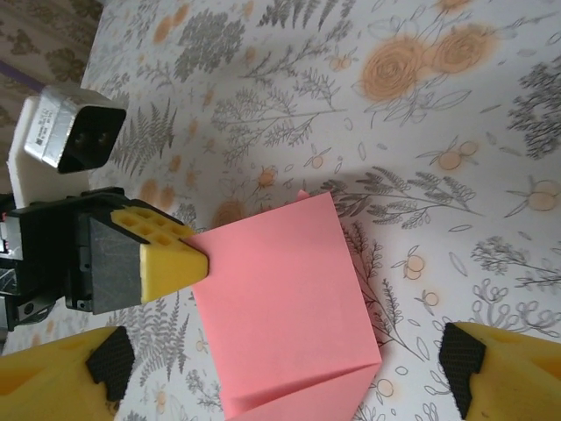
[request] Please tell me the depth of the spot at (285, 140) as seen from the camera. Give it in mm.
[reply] About 272mm from the camera.
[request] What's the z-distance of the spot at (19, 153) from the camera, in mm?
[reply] I'd estimate 183mm.
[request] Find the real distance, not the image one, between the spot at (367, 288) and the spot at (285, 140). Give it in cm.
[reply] 13.2cm or so.
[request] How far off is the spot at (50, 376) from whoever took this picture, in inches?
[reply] About 2.6in from the camera.
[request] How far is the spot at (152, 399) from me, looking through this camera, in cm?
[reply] I'd estimate 30.8cm.
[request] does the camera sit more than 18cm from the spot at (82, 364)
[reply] Nope.
